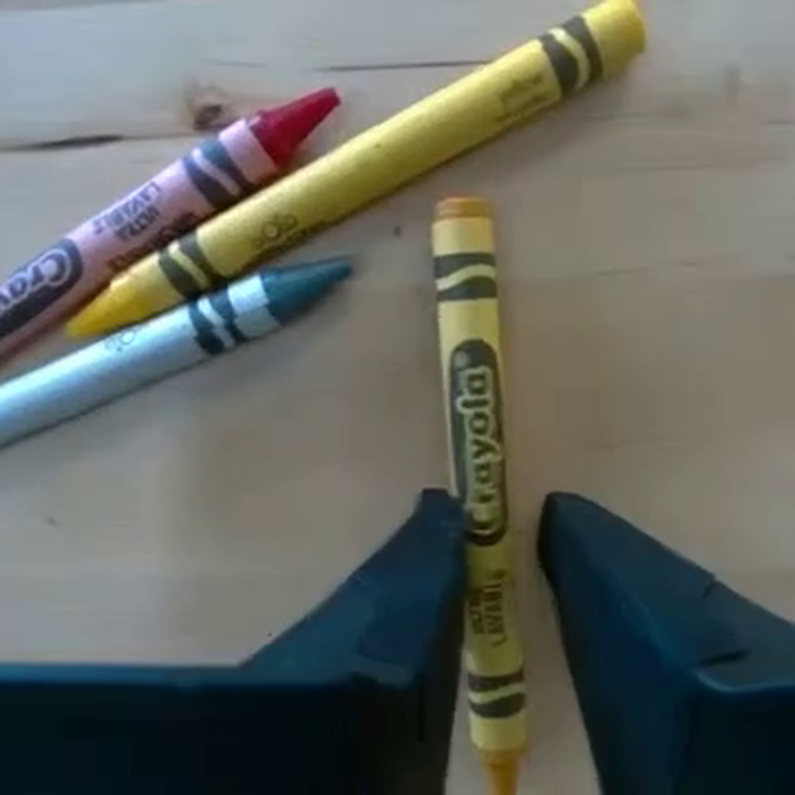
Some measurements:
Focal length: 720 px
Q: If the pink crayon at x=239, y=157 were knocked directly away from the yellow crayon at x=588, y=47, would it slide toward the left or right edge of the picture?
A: Left.
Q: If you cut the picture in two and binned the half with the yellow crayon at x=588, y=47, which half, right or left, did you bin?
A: Right.
